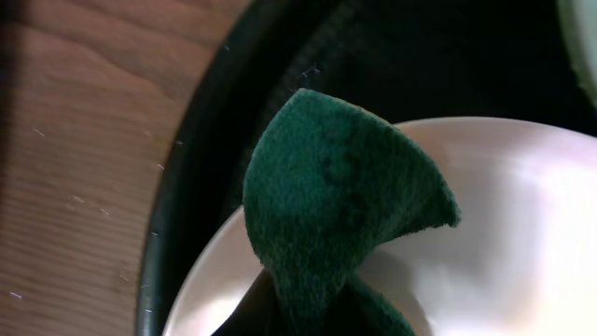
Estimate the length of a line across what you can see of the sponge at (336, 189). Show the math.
Actual size ~ 5.3 cm
Opposite edges: (256, 253), (405, 135)
Apparent size = sqrt((405 - 256)**2 + (253 - 135)**2) = 190 px
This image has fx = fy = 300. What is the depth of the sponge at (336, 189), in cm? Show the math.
Distance = focal length * actual size / apparent size = 300 * 5.3 / 190 = 8.4 cm
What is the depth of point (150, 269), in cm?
11.5
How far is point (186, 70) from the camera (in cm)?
11.5
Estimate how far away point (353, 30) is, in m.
0.115
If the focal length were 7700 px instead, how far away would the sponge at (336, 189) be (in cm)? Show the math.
Distance = focal length * actual size / apparent size = 7700 * 5.3 / 190 = 214.8 cm
